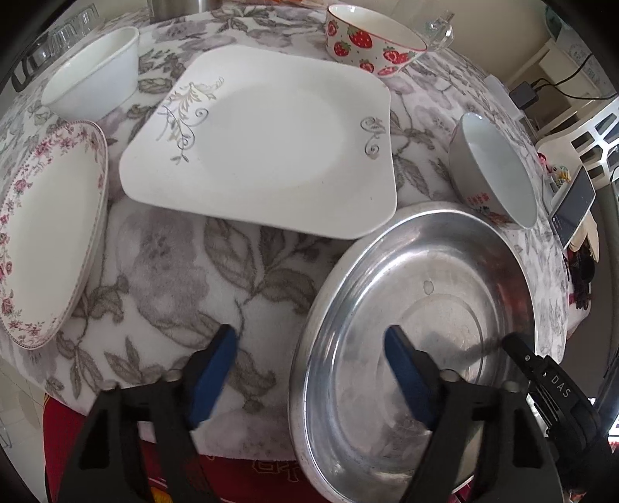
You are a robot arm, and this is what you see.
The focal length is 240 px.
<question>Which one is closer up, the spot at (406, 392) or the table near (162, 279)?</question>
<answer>spot at (406, 392)</answer>
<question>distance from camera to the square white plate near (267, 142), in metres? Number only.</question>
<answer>0.144</answer>
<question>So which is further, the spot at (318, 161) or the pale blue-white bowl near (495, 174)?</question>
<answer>pale blue-white bowl near (495, 174)</answer>
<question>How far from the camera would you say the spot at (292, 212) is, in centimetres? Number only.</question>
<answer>12.2</answer>
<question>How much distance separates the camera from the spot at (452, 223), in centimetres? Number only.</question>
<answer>14.2</answer>
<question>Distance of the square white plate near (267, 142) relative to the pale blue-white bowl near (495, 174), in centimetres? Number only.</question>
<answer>21.7</answer>
